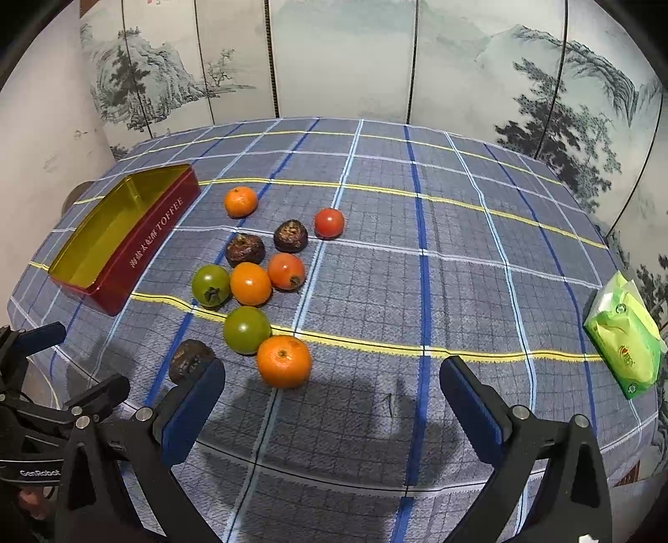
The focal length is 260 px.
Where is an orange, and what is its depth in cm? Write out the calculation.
Location: (284, 357)
Edge pixels: (256, 361), (311, 361)
Span in pixels = 311 - 256 = 55 px
Real span ≈ 3.7 cm
Distance from the camera = focal length × real span / span in pixels = 260 × 3.7 / 55 = 17.5 cm
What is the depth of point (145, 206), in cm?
33.8
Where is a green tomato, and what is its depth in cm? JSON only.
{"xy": [212, 280], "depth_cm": 19.9}
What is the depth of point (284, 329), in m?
0.206
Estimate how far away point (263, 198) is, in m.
0.320
